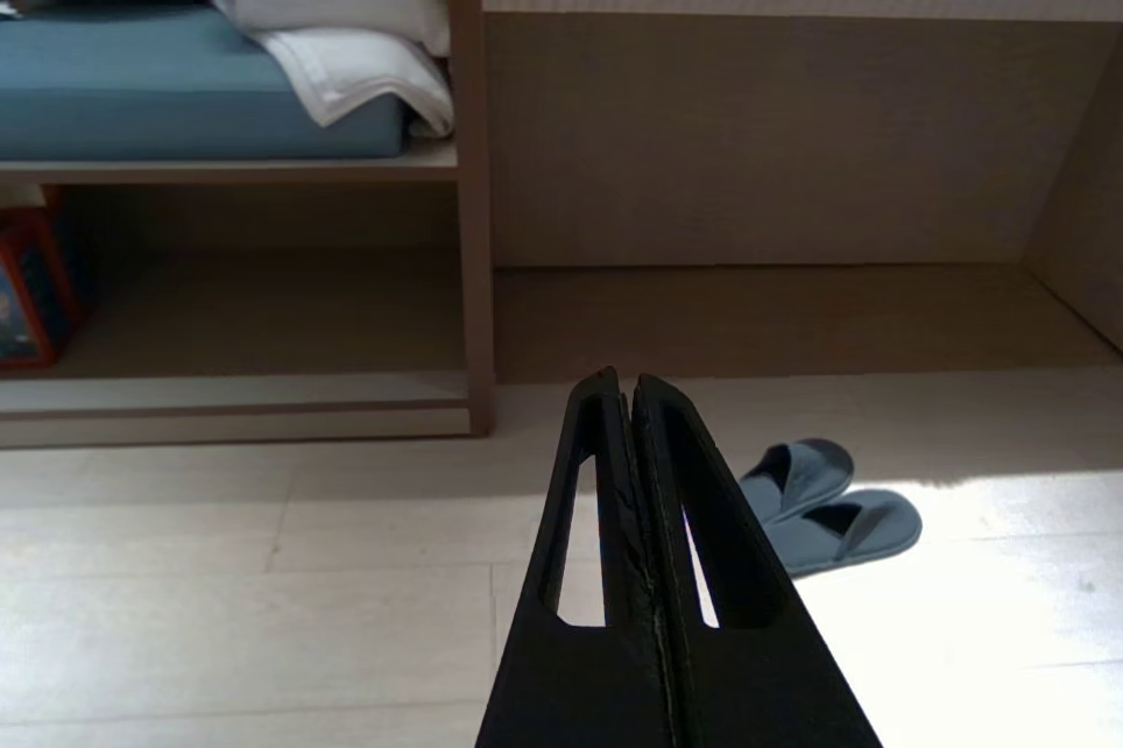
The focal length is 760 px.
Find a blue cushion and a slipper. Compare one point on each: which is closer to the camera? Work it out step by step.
Blue cushion: pixel (113, 83), depth ≈ 84.1 cm
Slipper: pixel (859, 528), depth ≈ 101.7 cm
Compare the depths: 84.1 < 101.7
Closer: blue cushion
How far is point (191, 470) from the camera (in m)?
1.100
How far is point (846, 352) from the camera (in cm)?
137.1
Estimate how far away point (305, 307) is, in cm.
128.5
